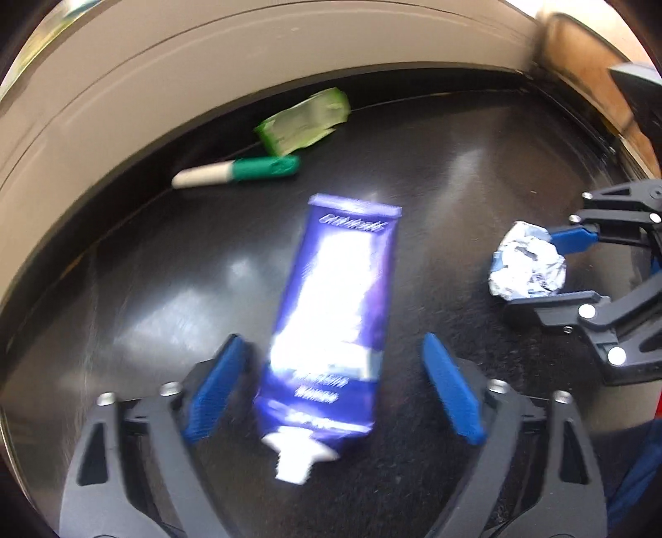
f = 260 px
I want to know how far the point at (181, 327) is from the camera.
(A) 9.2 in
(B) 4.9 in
B
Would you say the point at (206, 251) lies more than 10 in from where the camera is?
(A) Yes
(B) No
B
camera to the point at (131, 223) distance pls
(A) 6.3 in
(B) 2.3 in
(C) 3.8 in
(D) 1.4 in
A
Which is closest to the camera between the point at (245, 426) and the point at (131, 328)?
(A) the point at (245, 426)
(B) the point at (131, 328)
A
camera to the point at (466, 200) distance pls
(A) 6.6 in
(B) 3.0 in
A
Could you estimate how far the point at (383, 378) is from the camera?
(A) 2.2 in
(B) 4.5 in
B
